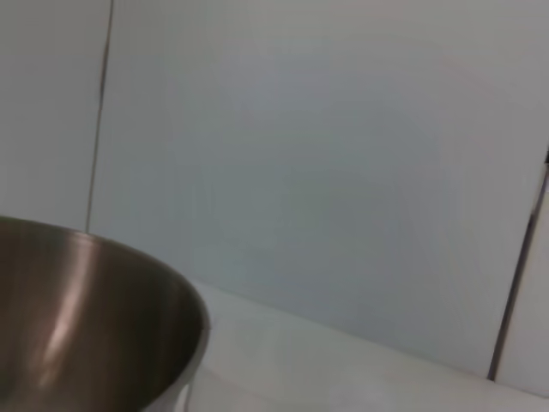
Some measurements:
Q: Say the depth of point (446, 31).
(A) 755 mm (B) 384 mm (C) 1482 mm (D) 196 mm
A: B
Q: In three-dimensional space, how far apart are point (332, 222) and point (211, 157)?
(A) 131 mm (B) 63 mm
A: A
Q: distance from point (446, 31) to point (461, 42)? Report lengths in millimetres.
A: 14 mm.
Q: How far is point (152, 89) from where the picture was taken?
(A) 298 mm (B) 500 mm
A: B
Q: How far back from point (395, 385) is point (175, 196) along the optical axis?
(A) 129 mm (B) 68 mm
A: A
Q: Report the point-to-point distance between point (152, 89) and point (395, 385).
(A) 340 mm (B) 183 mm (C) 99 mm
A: A
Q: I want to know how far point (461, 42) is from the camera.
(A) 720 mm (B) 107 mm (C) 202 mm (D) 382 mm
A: D
